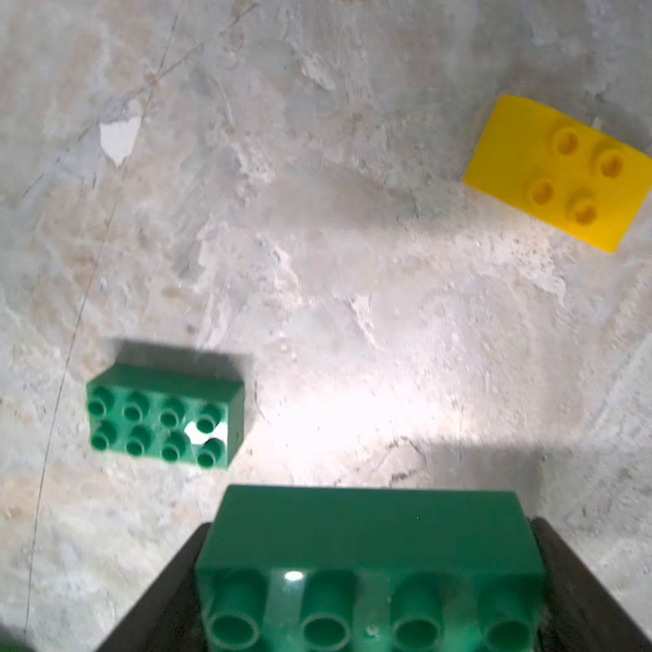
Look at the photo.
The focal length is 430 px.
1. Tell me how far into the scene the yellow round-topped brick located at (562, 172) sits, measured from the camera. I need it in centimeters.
roughly 14.6 centimeters
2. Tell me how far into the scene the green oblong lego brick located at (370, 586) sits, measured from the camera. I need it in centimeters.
roughly 7.7 centimeters
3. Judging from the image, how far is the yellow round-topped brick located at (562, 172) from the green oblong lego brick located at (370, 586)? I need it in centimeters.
roughly 13.0 centimeters
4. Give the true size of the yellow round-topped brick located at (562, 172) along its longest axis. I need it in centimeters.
roughly 6.0 centimeters
